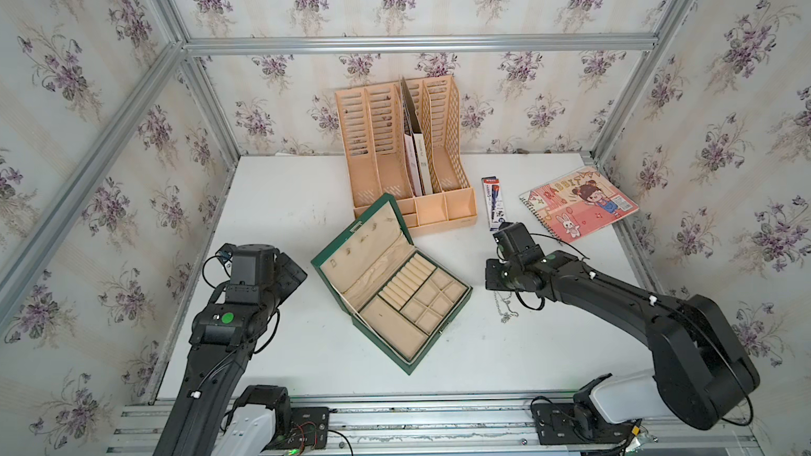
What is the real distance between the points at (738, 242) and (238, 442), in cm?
99.5
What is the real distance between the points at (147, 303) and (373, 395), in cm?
54.0
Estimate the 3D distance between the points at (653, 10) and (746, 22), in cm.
20.8
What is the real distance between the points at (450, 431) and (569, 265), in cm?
41.3
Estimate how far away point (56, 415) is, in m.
0.63
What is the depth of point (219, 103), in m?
1.12
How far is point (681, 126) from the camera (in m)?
0.94
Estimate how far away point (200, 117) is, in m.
1.08
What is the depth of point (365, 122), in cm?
111.0
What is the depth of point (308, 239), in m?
1.03
